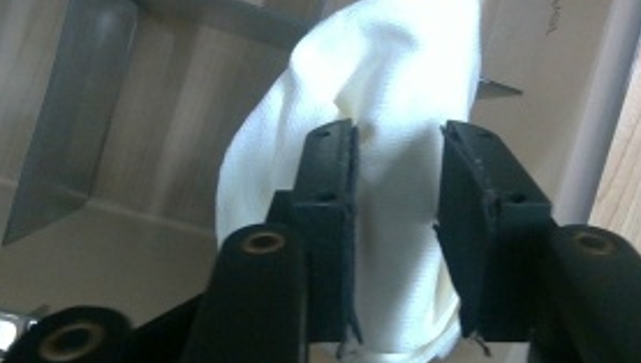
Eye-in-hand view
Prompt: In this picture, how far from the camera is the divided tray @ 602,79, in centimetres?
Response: 10.3 centimetres

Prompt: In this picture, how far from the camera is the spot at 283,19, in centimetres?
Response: 11.2 centimetres

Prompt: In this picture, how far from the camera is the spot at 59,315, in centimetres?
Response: 6.4 centimetres

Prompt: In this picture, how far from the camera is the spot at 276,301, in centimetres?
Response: 6.2 centimetres

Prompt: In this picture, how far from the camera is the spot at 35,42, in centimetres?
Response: 17.1 centimetres

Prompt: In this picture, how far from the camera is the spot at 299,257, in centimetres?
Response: 7.0 centimetres

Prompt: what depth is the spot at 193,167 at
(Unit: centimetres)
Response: 17.8 centimetres

